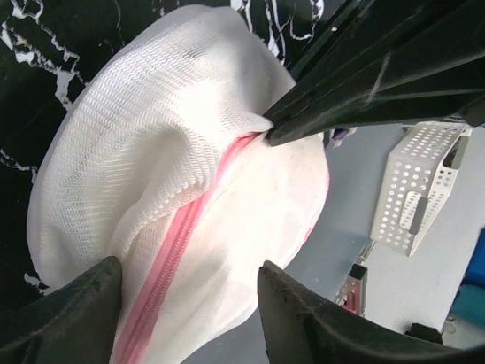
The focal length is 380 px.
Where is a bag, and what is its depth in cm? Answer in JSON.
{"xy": [168, 192], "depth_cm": 12.1}
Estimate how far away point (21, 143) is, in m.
0.174
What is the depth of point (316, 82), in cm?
13.8
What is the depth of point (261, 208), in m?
0.172
